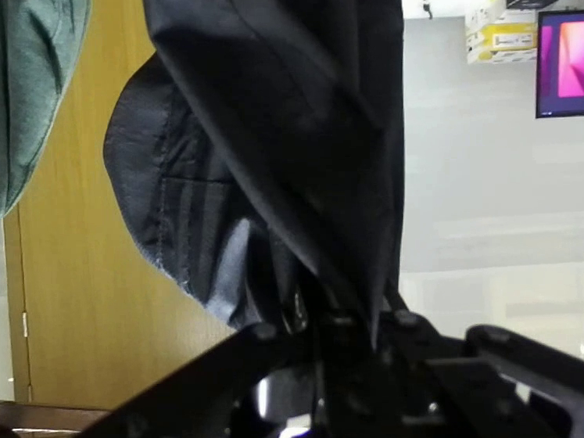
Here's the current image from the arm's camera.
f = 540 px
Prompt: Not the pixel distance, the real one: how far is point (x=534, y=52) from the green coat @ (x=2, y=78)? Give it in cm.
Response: 222 cm.

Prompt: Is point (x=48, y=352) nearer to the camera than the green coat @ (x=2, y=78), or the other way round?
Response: The green coat @ (x=2, y=78).

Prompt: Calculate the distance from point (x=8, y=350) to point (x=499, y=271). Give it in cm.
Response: 208 cm.

